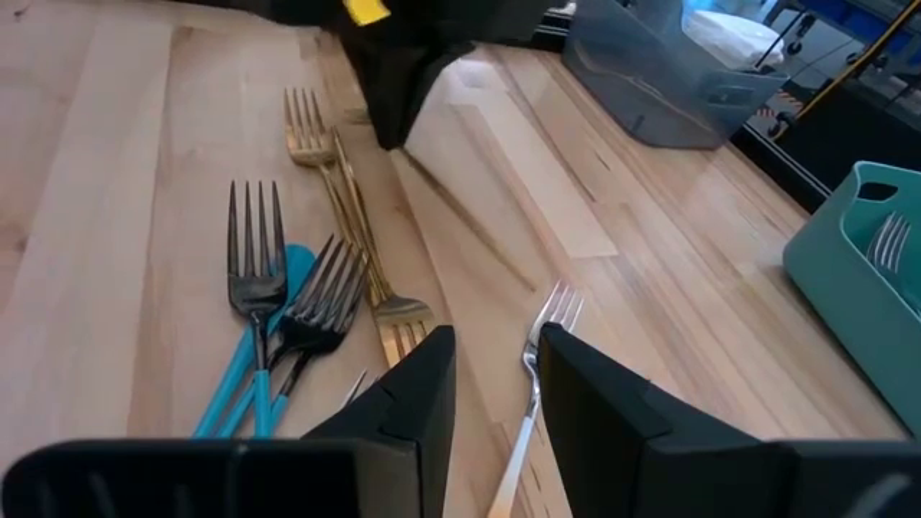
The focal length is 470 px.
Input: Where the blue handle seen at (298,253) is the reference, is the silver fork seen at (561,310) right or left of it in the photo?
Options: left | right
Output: right
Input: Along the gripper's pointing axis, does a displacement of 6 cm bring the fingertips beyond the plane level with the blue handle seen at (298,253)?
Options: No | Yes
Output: No
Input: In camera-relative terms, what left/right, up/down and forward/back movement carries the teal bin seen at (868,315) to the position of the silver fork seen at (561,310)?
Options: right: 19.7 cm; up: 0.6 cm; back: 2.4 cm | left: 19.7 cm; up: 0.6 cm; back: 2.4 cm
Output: left: 19.7 cm; up: 0.6 cm; back: 2.4 cm
